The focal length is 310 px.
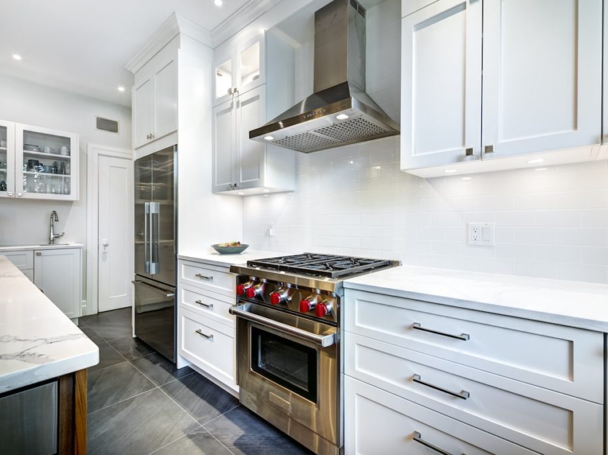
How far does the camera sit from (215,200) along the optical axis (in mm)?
2898

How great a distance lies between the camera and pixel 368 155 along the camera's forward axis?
2182mm

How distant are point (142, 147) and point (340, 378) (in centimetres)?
295

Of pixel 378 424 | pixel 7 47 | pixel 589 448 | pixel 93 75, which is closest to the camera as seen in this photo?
pixel 589 448

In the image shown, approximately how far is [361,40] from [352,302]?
1.78 metres

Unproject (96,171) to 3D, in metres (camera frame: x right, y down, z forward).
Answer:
(-2.80, -0.76, 4.19)

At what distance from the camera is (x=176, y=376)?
8.29ft

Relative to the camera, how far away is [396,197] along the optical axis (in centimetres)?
204

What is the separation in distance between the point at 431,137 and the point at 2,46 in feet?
13.6

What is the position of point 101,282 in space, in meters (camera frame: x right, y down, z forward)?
(-2.76, 0.76, 4.23)

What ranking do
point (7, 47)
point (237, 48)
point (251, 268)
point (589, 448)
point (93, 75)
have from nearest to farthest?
point (589, 448)
point (251, 268)
point (237, 48)
point (7, 47)
point (93, 75)

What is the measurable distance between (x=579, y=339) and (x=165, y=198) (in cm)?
281

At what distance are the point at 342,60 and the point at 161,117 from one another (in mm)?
1762

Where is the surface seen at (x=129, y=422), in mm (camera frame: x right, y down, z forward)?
(-1097, 1223, 1948)

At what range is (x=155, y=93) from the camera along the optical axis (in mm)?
2963

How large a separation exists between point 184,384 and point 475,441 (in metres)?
2.05

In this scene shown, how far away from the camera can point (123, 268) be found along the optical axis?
442cm

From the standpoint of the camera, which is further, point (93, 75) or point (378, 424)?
point (93, 75)

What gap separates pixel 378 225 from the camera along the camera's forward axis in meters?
2.14

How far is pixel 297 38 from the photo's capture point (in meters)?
2.55

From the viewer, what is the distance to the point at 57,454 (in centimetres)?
67

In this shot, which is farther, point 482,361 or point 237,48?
point 237,48

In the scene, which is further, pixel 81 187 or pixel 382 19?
pixel 81 187
